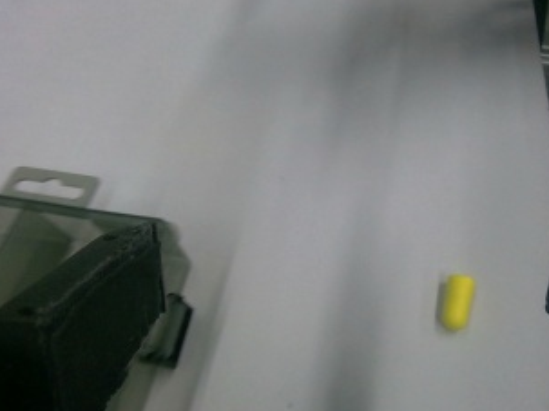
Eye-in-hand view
How broad is the cylinder?
My estimate is 1.3 centimeters.
Could you tell me how long the cylinder is in the real world?
around 2.4 centimeters
Could you estimate how far the cylinder is from the camera?
Roughly 18.0 centimeters.
